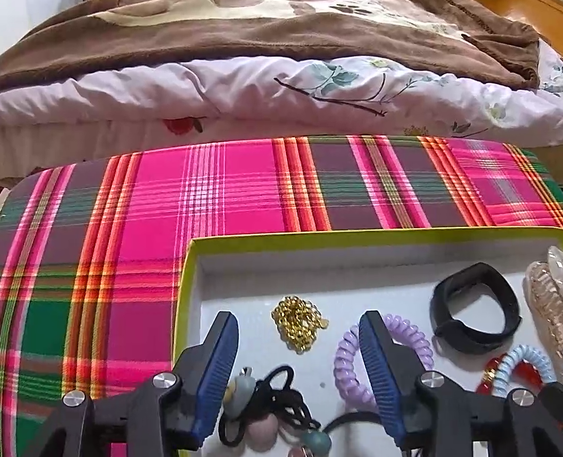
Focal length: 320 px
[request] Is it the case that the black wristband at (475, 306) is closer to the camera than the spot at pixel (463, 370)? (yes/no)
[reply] No.
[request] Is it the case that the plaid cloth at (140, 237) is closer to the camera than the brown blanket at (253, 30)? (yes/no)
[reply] Yes.
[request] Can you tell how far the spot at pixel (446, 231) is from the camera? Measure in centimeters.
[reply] 17.1
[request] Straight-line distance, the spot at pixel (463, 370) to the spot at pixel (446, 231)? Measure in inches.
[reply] 3.3
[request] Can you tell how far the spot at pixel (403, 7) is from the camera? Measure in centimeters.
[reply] 101.6
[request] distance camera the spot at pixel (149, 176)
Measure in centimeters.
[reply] 23.1
